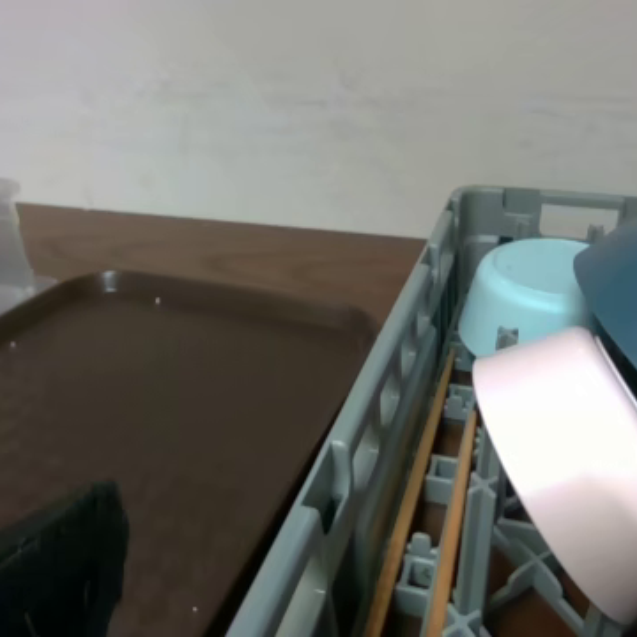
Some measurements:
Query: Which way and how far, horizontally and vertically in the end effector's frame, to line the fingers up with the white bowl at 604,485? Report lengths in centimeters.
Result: right: 6.7, then down: 5.7
